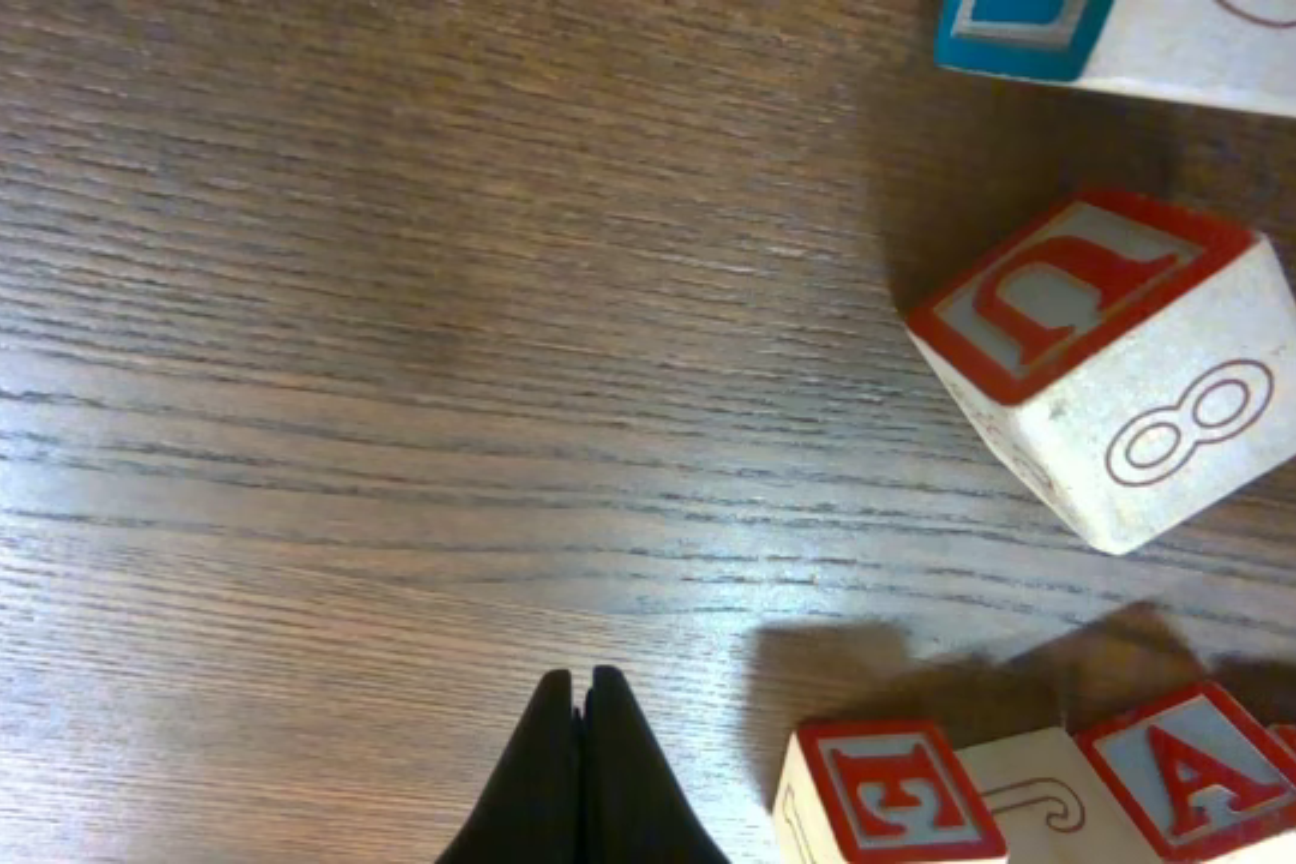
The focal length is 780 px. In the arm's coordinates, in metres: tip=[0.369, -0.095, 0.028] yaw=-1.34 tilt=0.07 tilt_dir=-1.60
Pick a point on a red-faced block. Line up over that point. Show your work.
Red-faced block: at (1215, 790)
Going straight down, the gripper lands at: (570, 537)
Offset right in the image ≈ 0.120 m
Offset up in the image ≈ -0.052 m
Image right, in the arm's axes = (cos(yaw), sin(yaw)) = (cos(-1.34), sin(-1.34)) = (0.229, -0.973)
Image up, in the arm's axes = (-sin(yaw), cos(yaw)) = (0.973, 0.229)
Move = offset right * image right + offset up * image up = 0.120 * (0.229, -0.973) + (-0.052) * (0.973, 0.229) = (-0.023, -0.129) m
Goal = tip + move = (0.369, -0.095) + (-0.023, -0.129) = (0.346, -0.224) m
Length of the move = sqrt((-0.023)^2 + (-0.129)^2) = 0.131 m
Already lined up (within 0.02 m)? 0.131 >= 0.02, so no
